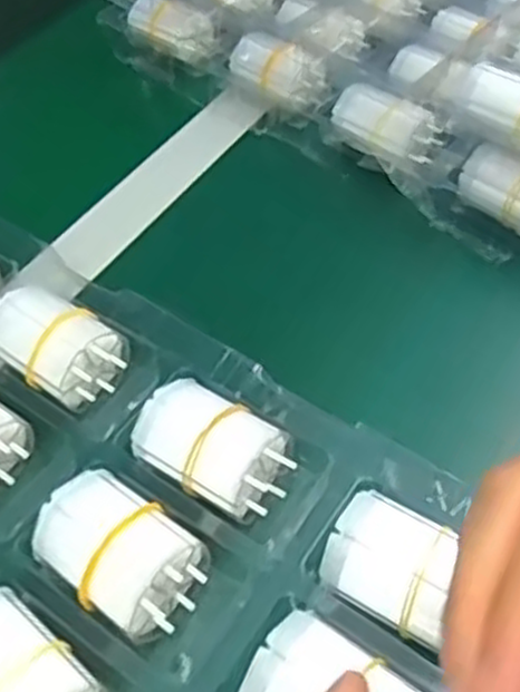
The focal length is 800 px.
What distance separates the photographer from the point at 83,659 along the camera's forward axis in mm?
310

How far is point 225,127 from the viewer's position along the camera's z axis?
1.646 ft

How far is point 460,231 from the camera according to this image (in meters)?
0.418

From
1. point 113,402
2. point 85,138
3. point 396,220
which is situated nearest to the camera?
point 113,402

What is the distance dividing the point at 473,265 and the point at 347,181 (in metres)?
0.091

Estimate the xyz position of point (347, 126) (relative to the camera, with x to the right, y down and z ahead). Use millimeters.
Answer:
(50, -128, 452)

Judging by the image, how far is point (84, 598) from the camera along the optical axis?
32.0cm

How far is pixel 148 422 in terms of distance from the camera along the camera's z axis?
350 mm

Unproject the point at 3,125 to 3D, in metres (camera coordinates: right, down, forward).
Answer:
(-0.571, -0.498, 1.825)

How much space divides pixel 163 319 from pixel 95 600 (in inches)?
4.86

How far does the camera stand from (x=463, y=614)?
0.169 meters

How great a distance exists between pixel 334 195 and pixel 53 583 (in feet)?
0.786

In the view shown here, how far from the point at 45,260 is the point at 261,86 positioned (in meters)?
0.171

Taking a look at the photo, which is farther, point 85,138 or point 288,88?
point 85,138

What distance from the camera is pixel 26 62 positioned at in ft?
5.811

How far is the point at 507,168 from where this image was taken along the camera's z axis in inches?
15.58

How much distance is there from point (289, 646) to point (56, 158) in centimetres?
168.9

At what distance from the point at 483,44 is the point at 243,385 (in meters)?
0.272

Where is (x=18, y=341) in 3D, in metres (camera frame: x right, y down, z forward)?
(-0.108, -0.004, 0.387)

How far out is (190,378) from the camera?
368mm

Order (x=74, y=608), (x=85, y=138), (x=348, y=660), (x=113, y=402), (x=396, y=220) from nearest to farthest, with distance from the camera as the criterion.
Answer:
(x=348, y=660) → (x=74, y=608) → (x=113, y=402) → (x=396, y=220) → (x=85, y=138)

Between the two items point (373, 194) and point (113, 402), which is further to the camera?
point (373, 194)
